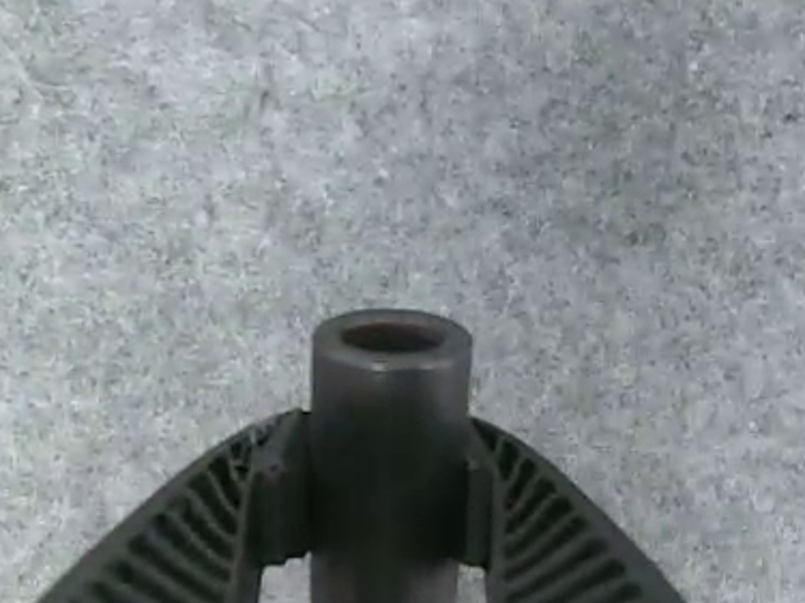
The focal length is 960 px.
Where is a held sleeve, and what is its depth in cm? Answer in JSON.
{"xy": [389, 413], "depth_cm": 11.9}
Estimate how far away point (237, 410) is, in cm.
25.5
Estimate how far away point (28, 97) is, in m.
0.257
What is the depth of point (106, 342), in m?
0.254
